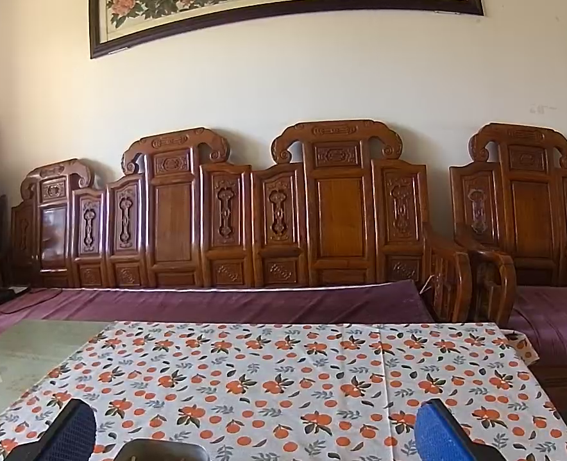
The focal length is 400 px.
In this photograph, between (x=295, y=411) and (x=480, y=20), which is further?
(x=480, y=20)

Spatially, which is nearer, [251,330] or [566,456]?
[566,456]

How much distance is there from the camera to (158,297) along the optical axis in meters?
1.517

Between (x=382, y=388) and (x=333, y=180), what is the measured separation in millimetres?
1046

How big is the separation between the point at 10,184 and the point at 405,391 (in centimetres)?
231.1

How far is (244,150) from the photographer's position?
1.677 m

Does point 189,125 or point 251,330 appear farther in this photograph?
point 189,125

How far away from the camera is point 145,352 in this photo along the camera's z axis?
814 mm

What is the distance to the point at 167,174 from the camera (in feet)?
5.571

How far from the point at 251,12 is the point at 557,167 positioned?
145.4cm

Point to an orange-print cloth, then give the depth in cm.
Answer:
[322,408], 59.1 cm

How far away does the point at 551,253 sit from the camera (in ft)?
4.487

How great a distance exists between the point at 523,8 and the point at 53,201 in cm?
247.9

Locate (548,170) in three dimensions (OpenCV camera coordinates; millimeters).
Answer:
(1117, -301, 1389)

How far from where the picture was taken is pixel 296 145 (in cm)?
161.5

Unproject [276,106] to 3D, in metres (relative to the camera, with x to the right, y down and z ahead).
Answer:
(-0.025, -0.531, 1.623)

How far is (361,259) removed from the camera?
60.08 inches

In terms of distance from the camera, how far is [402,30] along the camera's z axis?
147.4 centimetres
